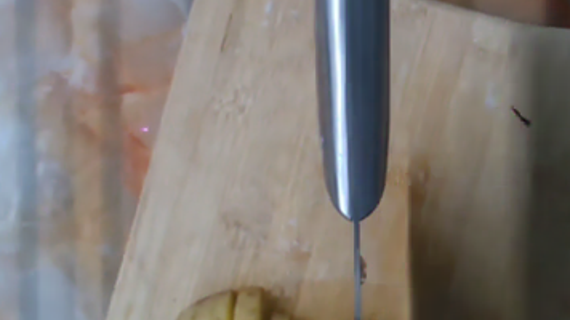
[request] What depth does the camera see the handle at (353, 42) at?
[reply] about 15.2 cm
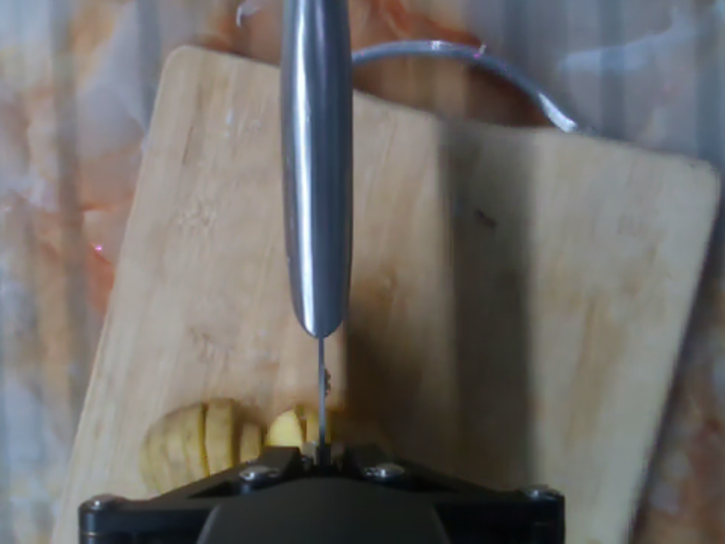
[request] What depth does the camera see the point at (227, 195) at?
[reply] about 28.3 cm
